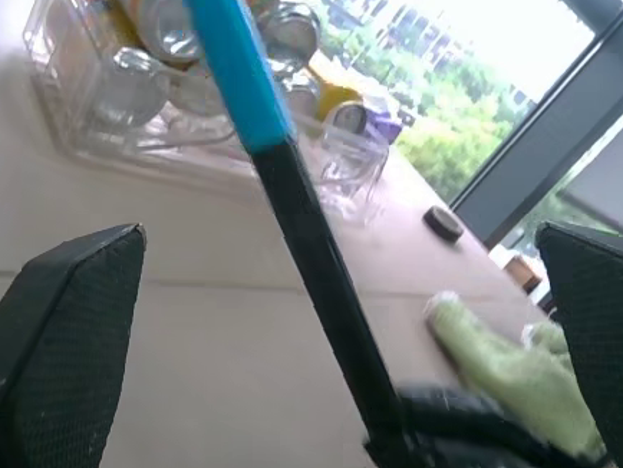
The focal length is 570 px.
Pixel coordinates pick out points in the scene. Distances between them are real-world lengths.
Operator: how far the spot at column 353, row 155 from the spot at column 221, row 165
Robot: Somewhere around 13.7 centimetres.
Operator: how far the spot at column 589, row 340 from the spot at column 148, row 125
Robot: Somewhere around 35.6 centimetres.
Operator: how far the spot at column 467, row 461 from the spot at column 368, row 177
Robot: Somewhere around 44.2 centimetres.
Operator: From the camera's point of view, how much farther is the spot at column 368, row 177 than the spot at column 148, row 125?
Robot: 16.7 centimetres behind.
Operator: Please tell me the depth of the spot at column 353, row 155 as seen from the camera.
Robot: Close to 53.0 centimetres.
